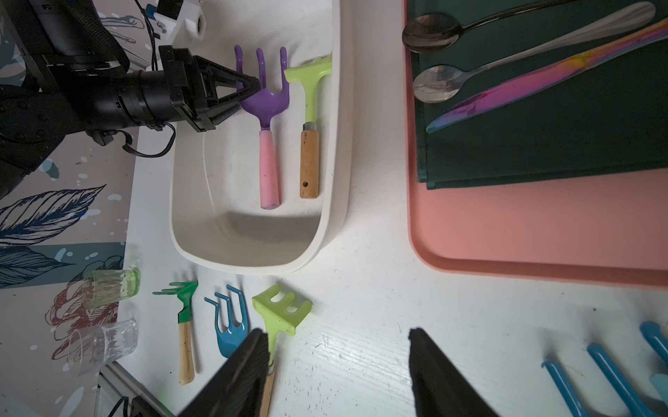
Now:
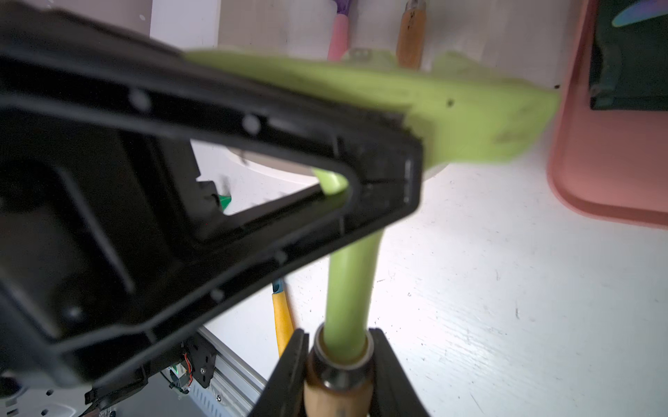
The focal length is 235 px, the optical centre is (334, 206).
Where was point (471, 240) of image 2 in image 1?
[376, 299]
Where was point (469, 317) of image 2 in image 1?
[387, 370]
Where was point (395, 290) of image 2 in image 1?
[329, 353]
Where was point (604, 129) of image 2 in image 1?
[440, 202]
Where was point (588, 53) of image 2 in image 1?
[418, 151]
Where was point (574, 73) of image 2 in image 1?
[413, 165]
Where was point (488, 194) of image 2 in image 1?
[381, 258]
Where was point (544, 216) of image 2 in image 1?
[420, 272]
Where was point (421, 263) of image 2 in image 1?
[345, 324]
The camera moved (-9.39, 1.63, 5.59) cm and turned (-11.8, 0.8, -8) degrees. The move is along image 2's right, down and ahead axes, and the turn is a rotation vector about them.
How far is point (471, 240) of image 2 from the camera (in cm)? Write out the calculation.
In image 1: (376, 299)
Lens distortion: small
Without the rotation = (376, 299) rotated by (11.8, -0.8, 8) degrees = (361, 251)
Parallax in x = 361 - 471 = -110 px
Pixels from centre = 361 - 334 = 27 px
Depth = (focal length * move right - pixels from centre * move ahead) / parallax = (235 * (-9.39) - 27 * 5.59) / (-110) = (-2206.65 - 150.93) / (-110) = -2357.58 / (-110) = 21.4 cm
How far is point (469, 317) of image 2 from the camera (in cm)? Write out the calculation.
In image 1: (387, 370)
Lens distortion: small, but non-square pixels can throw off triangulation
Depth by eye: about 21.9 cm
